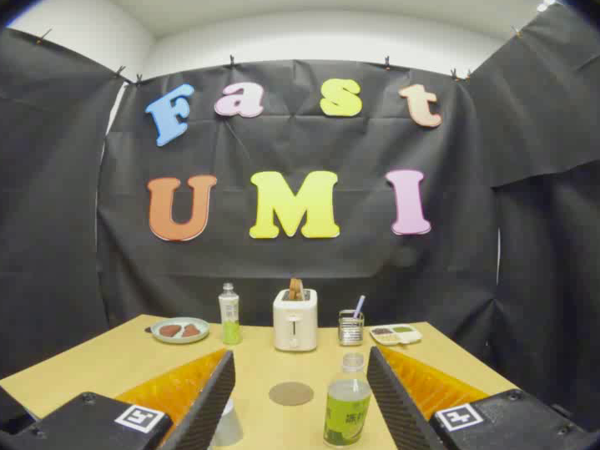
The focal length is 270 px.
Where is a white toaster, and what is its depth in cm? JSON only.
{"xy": [295, 318], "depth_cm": 69.3}
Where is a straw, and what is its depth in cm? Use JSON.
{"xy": [360, 304], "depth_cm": 81.9}
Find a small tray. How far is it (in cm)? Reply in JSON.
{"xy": [395, 334], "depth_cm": 76.5}
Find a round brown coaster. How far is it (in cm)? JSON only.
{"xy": [291, 393], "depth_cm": 46.9}
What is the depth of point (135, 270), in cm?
95.4
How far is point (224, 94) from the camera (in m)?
1.02
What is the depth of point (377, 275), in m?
0.99
